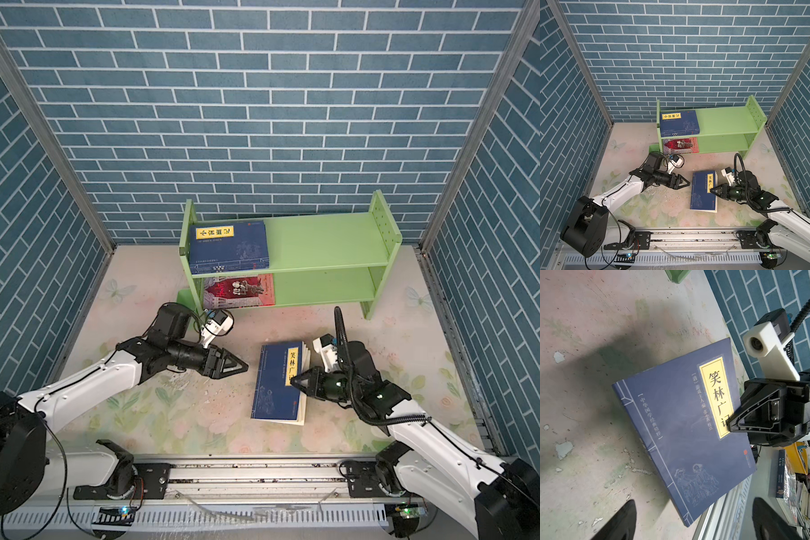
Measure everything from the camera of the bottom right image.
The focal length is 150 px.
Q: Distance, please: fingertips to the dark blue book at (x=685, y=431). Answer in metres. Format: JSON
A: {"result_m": 0.084}
